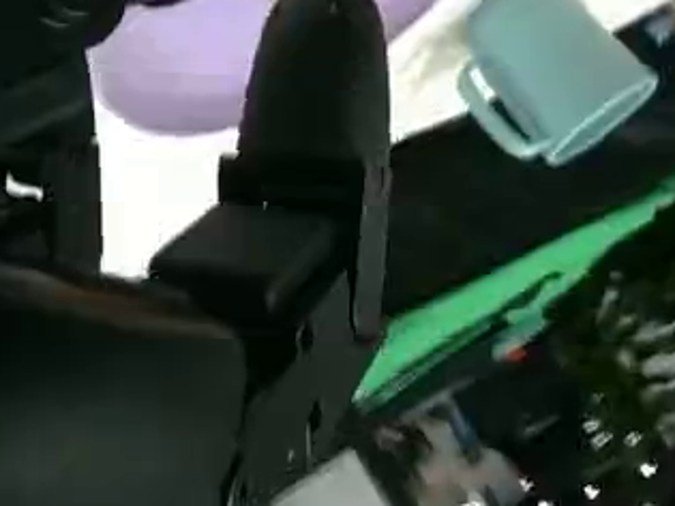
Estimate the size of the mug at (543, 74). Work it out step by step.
True size ~ 10.9 cm
Opposite edges: (476, 8), (605, 136)
Apparent size = sqrt((605 - 476)**2 + (136 - 8)**2) = 182 px
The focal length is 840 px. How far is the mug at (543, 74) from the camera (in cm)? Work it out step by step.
Distance from the camera = focal length * true size / apparent size = 840 * 10.9 / 182 = 50.3 cm
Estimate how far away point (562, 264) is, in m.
1.142
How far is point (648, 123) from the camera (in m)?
1.069
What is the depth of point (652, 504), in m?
4.165
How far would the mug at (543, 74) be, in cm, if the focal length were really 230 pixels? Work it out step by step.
Distance from the camera = focal length * true size / apparent size = 230 * 10.9 / 182 = 13.8 cm
